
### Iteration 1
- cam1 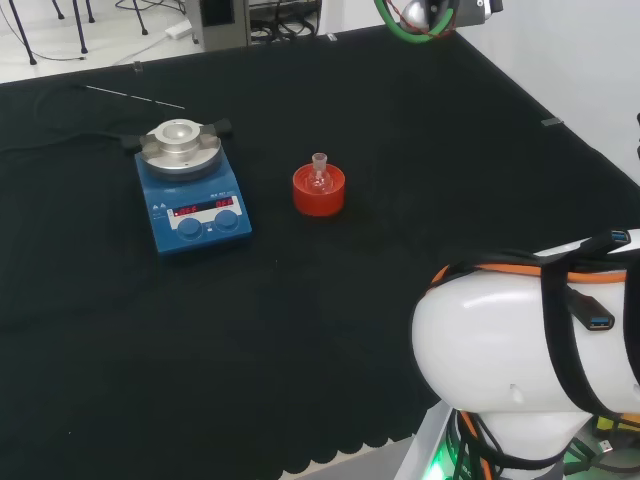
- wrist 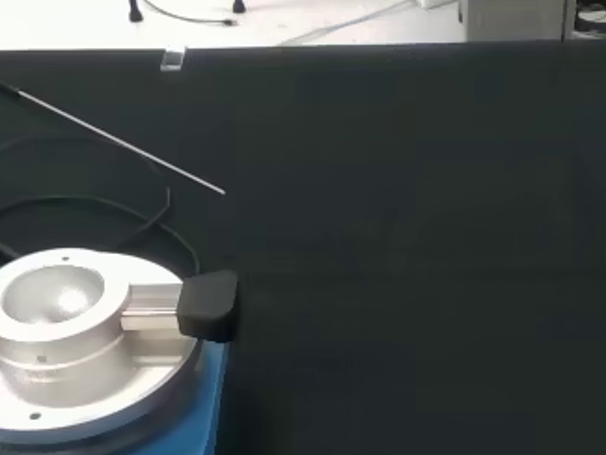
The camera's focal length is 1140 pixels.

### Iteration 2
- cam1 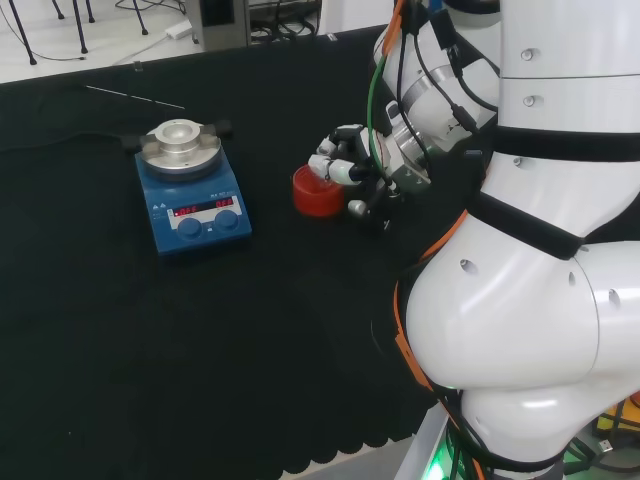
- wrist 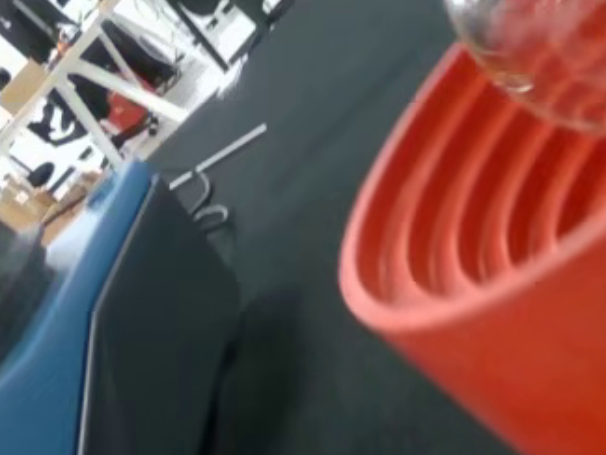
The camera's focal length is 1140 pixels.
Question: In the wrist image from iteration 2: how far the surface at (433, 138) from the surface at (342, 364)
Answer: 106 millimeters.

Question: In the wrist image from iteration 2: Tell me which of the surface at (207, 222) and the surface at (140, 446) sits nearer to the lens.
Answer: The surface at (140, 446).

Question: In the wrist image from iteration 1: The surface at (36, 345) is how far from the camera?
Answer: 586 millimeters.

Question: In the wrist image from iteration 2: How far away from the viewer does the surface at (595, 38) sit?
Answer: 134 millimeters.

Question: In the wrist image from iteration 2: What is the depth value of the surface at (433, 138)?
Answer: 179 millimeters.

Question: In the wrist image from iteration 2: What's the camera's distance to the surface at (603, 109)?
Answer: 134 millimeters.

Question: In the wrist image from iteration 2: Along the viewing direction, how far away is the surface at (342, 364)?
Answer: 273 millimeters.

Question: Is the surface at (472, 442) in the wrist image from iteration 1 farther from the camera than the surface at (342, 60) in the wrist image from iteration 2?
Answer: Yes.

